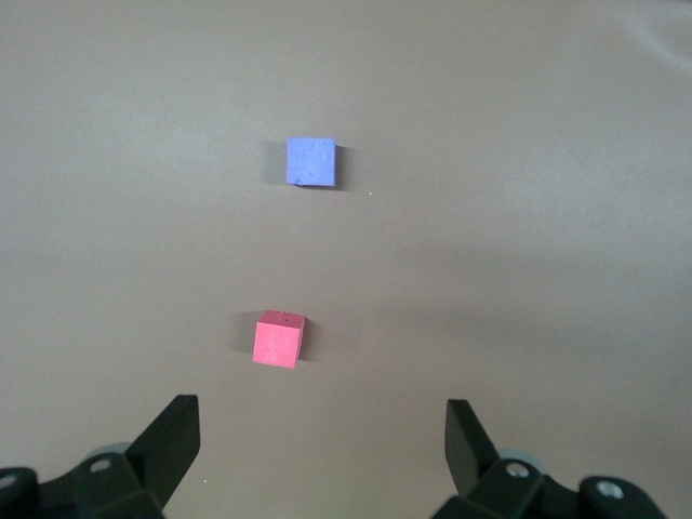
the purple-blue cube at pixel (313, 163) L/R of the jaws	Left.
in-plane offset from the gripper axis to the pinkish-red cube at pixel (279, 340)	8.7 cm to the left; 7.9 cm down.
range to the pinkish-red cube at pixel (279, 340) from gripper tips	42.7 cm.
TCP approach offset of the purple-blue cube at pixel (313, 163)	39.3 cm.
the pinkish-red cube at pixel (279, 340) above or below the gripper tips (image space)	Above.
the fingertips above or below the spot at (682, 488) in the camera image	Above.
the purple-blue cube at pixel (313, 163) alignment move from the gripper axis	3.7 cm to the left; 15.8 cm up.
